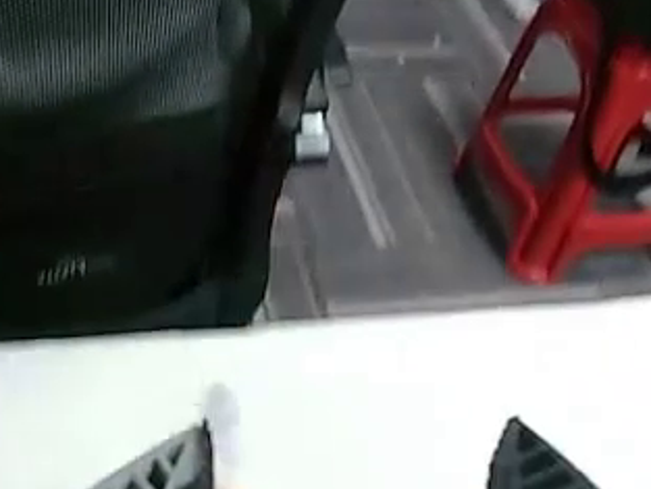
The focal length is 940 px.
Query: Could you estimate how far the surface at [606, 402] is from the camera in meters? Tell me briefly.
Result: Roughly 0.466 m.
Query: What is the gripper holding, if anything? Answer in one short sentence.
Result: The gripper doesn't appear to be holding anything.
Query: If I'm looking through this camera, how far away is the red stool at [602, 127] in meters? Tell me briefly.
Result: Approximately 1.486 m.
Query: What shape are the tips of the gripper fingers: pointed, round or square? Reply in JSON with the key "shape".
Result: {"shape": "pointed"}
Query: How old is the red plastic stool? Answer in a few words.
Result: Can't tell from the photo.
